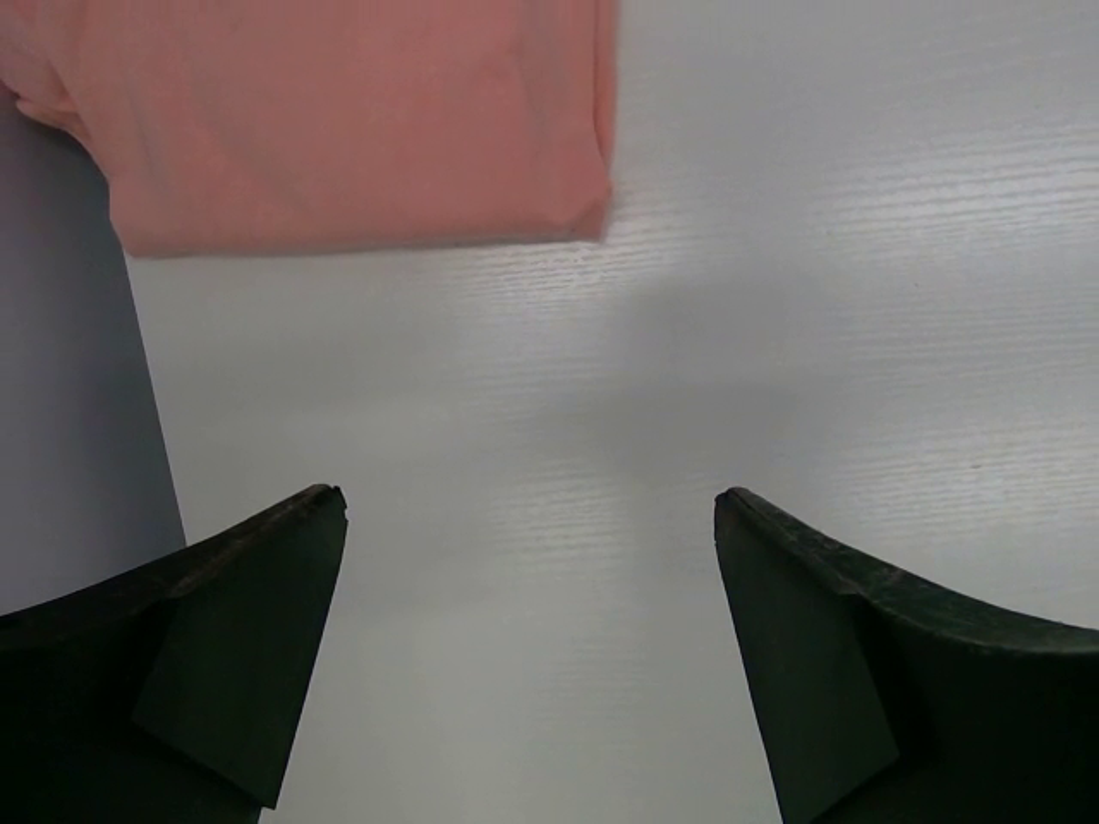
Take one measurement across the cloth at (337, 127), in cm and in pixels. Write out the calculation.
Physical size ≈ 23.7 cm
Edges: (59, 127), (612, 127)
Apparent size = 612 - 59 = 553 px
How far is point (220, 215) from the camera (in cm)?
27.1
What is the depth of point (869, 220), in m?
0.264
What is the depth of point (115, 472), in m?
0.331
